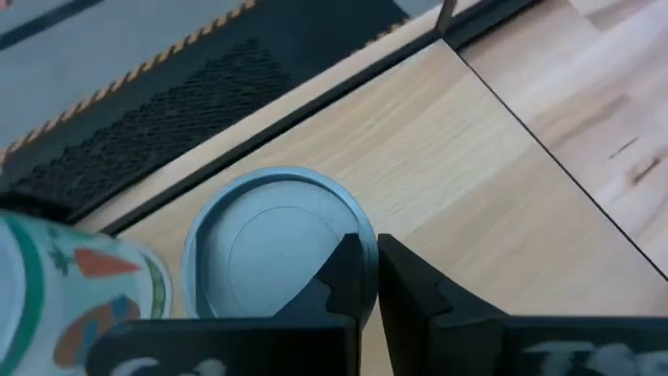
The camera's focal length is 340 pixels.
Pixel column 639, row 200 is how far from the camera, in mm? 225
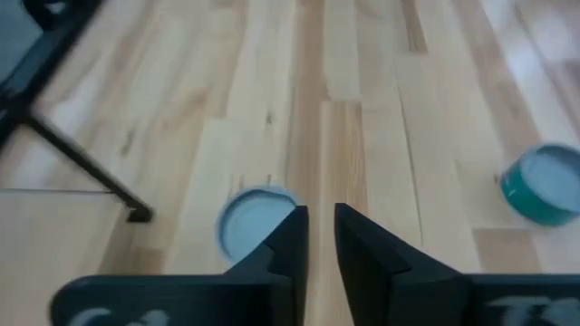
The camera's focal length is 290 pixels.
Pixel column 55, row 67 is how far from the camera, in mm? 391
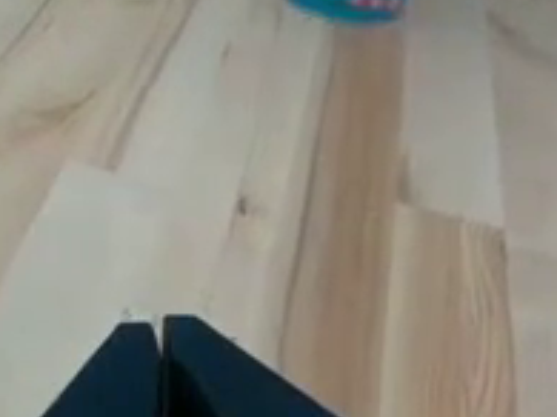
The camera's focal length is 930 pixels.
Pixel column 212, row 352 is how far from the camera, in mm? 95
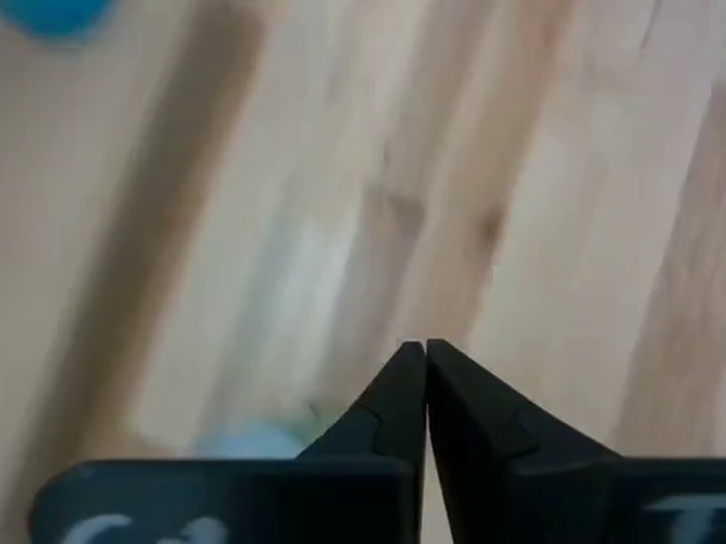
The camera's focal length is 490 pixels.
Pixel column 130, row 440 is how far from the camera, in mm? 295
